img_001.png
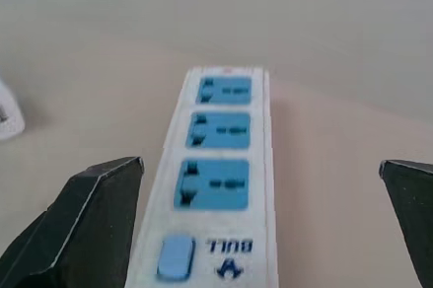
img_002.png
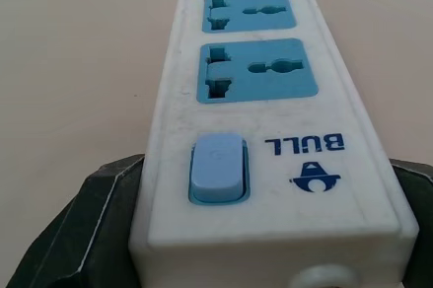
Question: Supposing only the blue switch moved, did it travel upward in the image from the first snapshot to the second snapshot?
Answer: yes

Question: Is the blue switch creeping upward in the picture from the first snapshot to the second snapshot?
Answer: yes

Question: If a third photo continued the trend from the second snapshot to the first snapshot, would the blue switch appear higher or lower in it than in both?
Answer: lower

